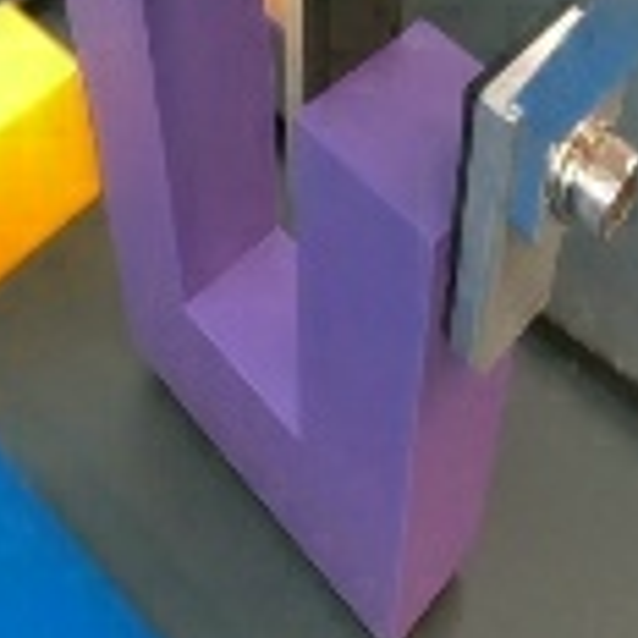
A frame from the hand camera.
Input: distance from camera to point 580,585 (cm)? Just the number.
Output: 21.4
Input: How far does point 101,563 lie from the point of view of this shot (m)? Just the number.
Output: 0.218
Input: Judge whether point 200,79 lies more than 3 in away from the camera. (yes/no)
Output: yes
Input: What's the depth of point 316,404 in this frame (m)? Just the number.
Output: 0.189
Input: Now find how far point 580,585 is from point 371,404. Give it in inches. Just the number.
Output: 3.2
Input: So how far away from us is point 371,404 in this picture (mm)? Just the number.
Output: 171
